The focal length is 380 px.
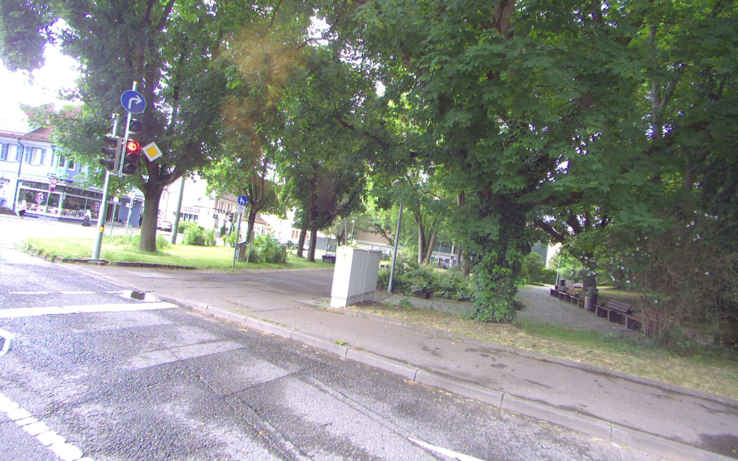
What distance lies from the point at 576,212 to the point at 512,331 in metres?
3.03

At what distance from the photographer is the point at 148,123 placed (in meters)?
14.9

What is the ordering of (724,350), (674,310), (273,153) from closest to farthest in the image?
(674,310) < (724,350) < (273,153)

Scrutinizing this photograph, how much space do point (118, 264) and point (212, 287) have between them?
12.0 feet

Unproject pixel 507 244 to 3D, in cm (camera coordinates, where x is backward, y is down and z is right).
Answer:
(-845, 8, 305)

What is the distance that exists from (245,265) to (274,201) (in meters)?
17.2

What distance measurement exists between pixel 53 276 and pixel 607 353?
36.8 feet

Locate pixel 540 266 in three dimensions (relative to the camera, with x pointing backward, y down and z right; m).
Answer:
(-42.90, 2.81, 19.23)

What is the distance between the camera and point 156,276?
10.1 m

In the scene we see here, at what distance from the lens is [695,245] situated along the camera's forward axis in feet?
24.8

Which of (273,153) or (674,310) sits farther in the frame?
(273,153)

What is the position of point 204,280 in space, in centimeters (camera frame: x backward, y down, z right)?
(-1089, 109, -477)

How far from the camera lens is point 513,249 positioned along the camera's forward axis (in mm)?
7787

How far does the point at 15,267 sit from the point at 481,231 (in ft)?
33.5

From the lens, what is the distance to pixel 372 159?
9.86 m

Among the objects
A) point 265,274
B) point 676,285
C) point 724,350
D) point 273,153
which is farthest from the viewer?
point 273,153

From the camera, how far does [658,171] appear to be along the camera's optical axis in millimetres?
6660

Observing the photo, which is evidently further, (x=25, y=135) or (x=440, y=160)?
(x=25, y=135)

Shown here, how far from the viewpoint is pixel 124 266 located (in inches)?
434

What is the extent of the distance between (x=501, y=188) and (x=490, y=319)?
325cm

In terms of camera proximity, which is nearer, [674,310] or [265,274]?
[674,310]

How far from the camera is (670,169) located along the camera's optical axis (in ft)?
22.8

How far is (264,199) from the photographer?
32773 millimetres
